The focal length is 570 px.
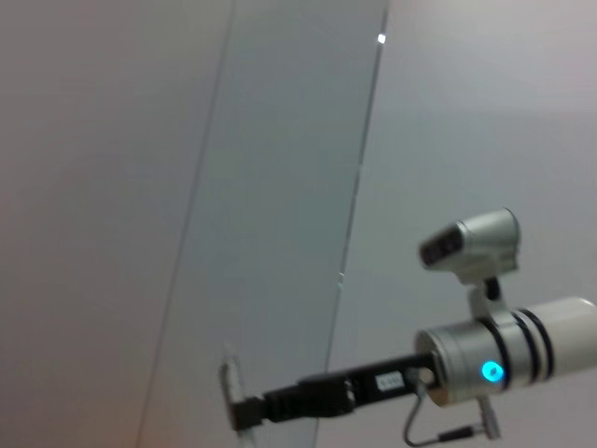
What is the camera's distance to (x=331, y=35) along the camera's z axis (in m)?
0.872

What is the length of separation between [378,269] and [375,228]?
0.069 meters

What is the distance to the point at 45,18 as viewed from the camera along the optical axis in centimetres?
47.0

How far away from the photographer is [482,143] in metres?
0.897

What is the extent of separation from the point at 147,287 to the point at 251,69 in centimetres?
30.3

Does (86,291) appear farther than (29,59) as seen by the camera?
Yes

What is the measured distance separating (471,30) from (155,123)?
613mm

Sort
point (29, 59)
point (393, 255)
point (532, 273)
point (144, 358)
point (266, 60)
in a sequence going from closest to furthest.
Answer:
1. point (29, 59)
2. point (144, 358)
3. point (266, 60)
4. point (532, 273)
5. point (393, 255)

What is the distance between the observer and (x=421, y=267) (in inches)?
35.27

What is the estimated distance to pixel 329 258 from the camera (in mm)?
912

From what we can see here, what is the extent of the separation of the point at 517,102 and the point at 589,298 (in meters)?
0.314

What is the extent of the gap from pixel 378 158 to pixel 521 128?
22.7cm

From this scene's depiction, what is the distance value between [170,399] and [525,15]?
78.6 centimetres

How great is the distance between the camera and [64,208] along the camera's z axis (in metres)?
0.493

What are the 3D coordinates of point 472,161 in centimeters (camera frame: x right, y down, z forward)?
(28.3, -10.2, 89.7)

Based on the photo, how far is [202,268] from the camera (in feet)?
2.135

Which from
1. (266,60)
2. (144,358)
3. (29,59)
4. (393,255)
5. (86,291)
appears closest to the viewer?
(29,59)

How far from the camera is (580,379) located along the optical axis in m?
0.772

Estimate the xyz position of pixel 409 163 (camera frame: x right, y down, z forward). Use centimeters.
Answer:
(19.3, -10.5, 94.1)

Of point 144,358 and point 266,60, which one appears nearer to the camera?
point 144,358

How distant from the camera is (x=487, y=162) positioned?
0.887 meters

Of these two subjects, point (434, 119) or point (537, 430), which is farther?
point (434, 119)

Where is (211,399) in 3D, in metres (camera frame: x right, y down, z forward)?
(-0.096, 0.205, 0.679)
